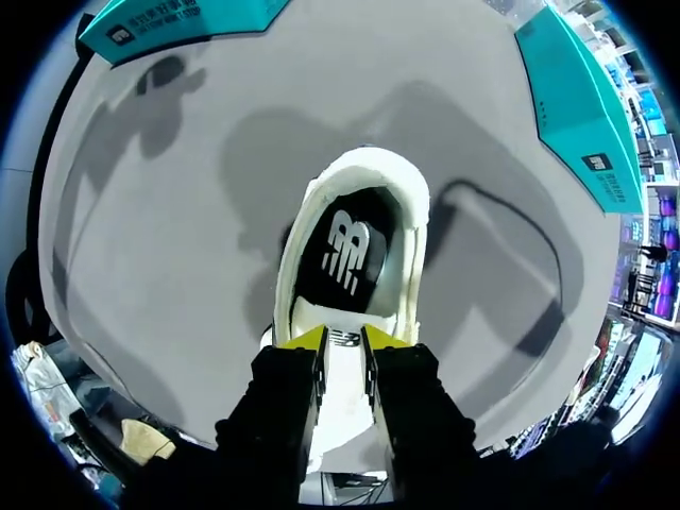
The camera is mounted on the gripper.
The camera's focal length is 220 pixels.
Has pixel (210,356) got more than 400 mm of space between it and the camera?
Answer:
No.
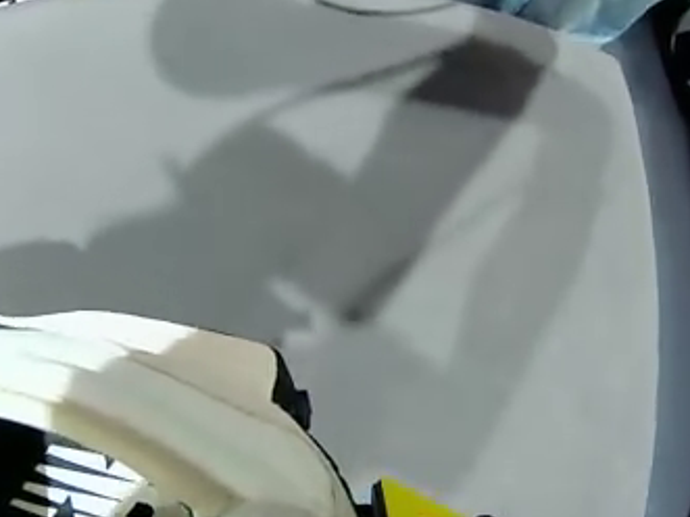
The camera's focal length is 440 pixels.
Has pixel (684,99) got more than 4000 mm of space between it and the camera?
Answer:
No.
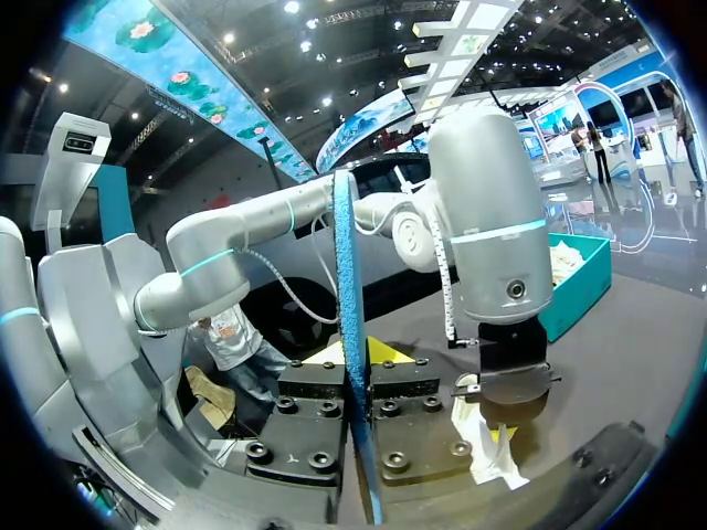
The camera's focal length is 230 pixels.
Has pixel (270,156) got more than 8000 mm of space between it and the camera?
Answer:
No.
